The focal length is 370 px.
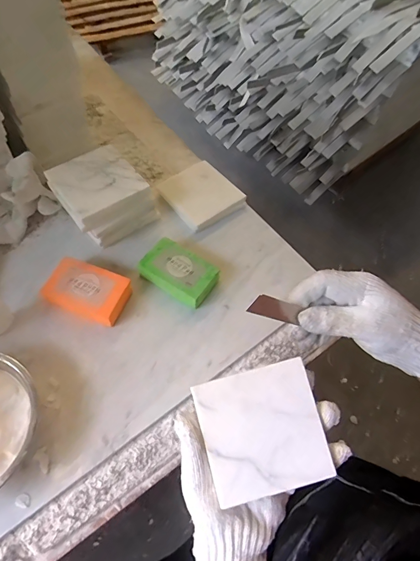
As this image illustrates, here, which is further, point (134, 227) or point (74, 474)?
point (134, 227)

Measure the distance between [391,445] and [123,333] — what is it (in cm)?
120.9

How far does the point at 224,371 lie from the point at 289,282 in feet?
0.524

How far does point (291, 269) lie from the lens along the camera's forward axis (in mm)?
532

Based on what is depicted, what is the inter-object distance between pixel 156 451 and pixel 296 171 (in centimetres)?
141.5

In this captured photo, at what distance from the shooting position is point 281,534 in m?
0.447

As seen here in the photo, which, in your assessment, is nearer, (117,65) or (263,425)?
(263,425)

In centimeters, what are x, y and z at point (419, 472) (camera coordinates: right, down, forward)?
(69.2, 63.2, 120.7)

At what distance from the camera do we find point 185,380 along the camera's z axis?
0.432m

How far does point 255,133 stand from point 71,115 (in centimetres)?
123.4

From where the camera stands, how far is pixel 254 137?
1654mm

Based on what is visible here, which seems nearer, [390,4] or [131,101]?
[131,101]

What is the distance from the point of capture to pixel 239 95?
5.392ft

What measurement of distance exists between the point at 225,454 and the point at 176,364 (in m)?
0.152

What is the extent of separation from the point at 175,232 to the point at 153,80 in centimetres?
174.5

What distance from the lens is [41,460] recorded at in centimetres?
37.7

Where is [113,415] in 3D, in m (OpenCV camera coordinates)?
(-0.108, 0.150, 0.408)

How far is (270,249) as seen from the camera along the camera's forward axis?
55.1 centimetres

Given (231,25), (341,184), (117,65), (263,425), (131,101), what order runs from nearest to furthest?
(263,425)
(131,101)
(231,25)
(341,184)
(117,65)

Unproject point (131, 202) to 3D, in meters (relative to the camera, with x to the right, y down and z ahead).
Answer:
(-0.103, -0.102, 0.481)

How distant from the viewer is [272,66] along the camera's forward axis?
149.3 cm

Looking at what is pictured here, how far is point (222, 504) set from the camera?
301 mm

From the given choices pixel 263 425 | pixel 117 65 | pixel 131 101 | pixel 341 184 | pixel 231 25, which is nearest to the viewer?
pixel 263 425
